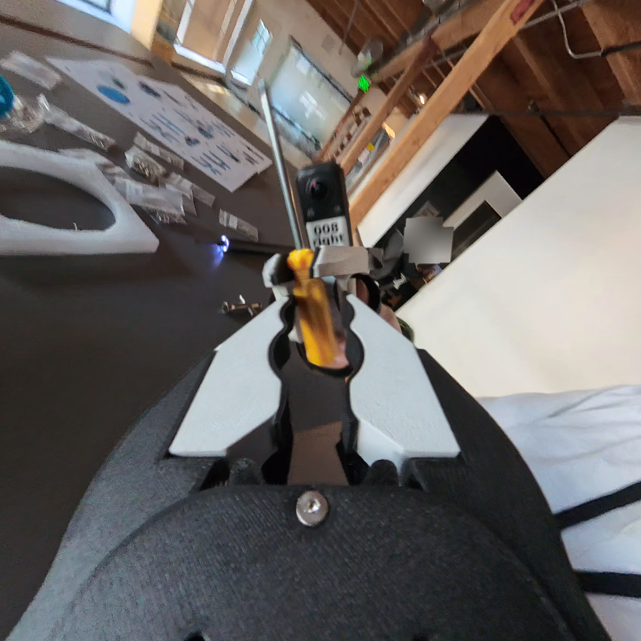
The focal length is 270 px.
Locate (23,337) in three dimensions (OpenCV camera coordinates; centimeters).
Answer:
(-16.8, 0.9, 15.2)

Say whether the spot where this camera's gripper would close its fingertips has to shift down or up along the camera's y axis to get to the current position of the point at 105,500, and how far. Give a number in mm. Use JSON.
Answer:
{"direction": "down", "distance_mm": 51}

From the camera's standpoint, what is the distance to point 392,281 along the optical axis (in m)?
3.514

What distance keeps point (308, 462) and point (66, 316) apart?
196 mm

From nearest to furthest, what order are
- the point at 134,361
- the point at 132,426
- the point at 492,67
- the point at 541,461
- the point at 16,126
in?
1. the point at 132,426
2. the point at 134,361
3. the point at 541,461
4. the point at 16,126
5. the point at 492,67

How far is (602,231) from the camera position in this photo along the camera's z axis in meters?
2.056

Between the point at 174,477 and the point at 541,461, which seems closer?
the point at 174,477

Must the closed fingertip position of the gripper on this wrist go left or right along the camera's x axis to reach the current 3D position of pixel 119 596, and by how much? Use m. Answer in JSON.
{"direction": "left", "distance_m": 0.030}

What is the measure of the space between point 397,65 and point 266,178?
6329 millimetres

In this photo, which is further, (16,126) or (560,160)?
(560,160)

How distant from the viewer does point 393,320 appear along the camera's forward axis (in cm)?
30.0

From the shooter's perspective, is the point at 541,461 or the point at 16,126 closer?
the point at 541,461

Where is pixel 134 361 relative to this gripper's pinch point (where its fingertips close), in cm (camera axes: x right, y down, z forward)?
(-12.4, 4.2, 2.7)

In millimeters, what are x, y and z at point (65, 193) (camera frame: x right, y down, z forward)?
(-225, -112, 238)

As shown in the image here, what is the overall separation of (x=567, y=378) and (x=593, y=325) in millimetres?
402

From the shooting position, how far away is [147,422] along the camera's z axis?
70 millimetres

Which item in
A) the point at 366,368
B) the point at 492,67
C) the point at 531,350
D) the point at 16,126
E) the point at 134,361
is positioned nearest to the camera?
the point at 366,368

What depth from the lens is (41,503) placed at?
117mm

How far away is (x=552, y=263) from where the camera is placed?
2.252 metres

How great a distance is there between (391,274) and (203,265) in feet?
11.270

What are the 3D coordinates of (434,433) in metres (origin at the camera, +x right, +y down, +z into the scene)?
(0.028, 0.028, 0.067)

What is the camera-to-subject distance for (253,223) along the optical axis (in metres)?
0.440

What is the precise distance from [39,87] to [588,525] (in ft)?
2.262

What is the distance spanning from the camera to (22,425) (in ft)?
0.423

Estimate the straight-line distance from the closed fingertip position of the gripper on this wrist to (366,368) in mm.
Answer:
75

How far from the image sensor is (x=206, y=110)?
0.737 meters

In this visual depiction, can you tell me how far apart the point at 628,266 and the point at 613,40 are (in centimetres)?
175.3
